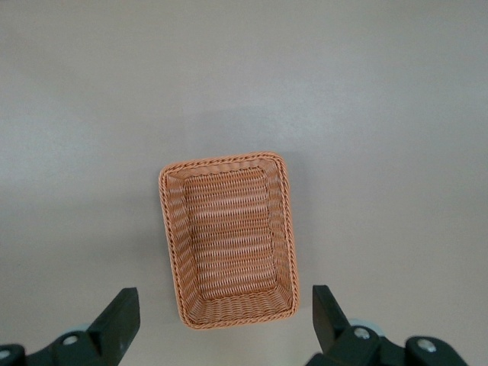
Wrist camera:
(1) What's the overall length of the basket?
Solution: About 13.3 inches.
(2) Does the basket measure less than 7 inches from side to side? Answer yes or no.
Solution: no
